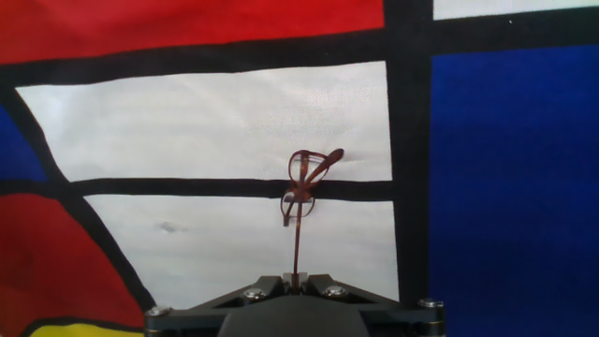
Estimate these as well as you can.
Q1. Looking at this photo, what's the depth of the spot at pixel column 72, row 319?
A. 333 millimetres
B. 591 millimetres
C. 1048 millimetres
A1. B. 591 millimetres

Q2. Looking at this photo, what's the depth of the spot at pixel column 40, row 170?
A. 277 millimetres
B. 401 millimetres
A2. B. 401 millimetres

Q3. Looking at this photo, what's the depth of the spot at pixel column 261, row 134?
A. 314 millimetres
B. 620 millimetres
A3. A. 314 millimetres

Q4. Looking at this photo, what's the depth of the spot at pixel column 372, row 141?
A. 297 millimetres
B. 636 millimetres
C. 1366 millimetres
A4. A. 297 millimetres

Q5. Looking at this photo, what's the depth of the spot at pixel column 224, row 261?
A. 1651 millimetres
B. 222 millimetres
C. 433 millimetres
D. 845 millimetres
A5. C. 433 millimetres

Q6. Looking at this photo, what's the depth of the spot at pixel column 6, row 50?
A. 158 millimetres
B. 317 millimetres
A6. B. 317 millimetres

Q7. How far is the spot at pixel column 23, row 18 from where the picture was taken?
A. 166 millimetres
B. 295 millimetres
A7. B. 295 millimetres

